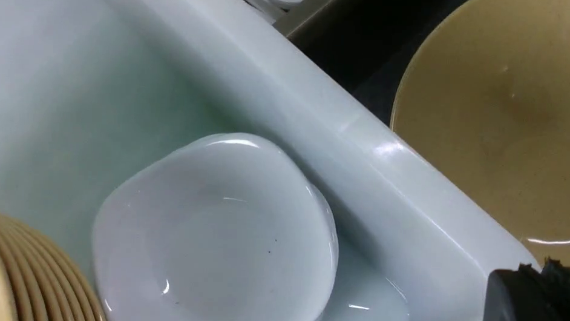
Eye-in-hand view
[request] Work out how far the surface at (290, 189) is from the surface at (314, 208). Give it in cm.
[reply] I get 1.8 cm.
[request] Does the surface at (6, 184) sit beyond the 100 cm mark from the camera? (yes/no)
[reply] no
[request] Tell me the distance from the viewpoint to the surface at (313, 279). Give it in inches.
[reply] The camera is 11.3 in from the surface at (313, 279).
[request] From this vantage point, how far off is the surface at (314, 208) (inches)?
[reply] The surface at (314, 208) sits about 11.6 in away.
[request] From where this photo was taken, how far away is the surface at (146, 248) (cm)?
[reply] Depth: 31.2 cm.
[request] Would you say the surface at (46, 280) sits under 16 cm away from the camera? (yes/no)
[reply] no
